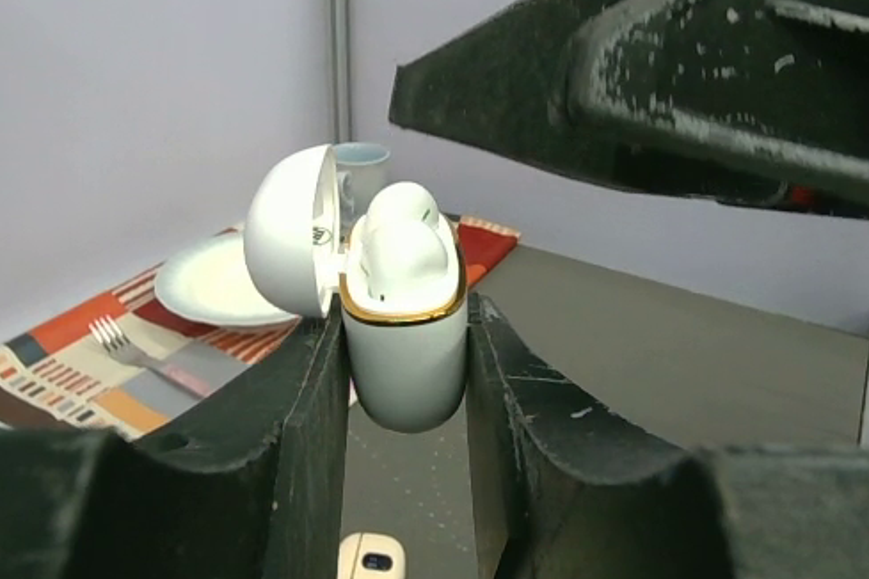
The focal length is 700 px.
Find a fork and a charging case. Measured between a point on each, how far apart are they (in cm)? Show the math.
Fork: at (107, 333), depth: about 68.6 cm
Charging case: at (407, 336), depth: about 11.3 cm
Difference in the image plane: about 30.8 cm
Depth difference = 68.6 - 11.3 = 57.3 cm
Distance = sqrt(difference in the image plane^2 + depth difference^2) = sqrt(30.8^2 + 57.3^2) = 65.1 cm
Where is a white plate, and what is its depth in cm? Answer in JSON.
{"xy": [203, 285], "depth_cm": 73.9}
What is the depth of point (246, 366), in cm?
64.4
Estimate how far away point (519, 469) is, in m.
0.073
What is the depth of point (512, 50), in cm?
15.9
